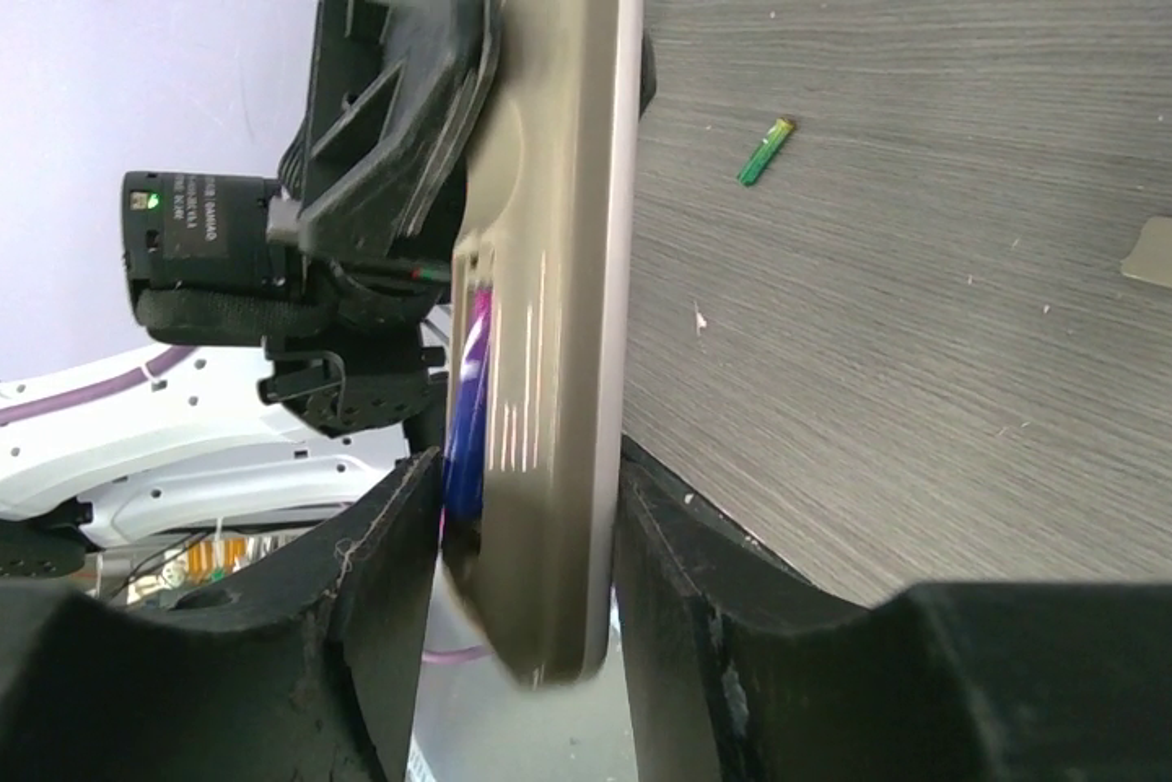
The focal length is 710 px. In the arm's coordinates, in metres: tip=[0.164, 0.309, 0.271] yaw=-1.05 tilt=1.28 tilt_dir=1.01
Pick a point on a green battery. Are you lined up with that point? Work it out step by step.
Green battery: at (775, 137)
Spot straight below the gripper: (1059, 478)
Error right in the image ≈ -0.120 m
Error up in the image ≈ 0.195 m
Image right, in the arm's axes = (cos(yaw), sin(yaw)) = (cos(-1.05), sin(-1.05)) = (0.498, -0.867)
Image up, in the arm's axes = (-sin(yaw), cos(yaw)) = (0.867, 0.498)
Move = error right × image right + error up × image up = -0.120 × (0.498, -0.867) + 0.195 × (0.867, 0.498) = (0.109, 0.201) m
Target = tip + move = (0.164, 0.309) + (0.109, 0.201) = (0.273, 0.510) m
Length of the move = √(0.109² + 0.201²) = 0.229 m
Lined up (within 0.02 m)? 0.229 ≥ 0.02, so no
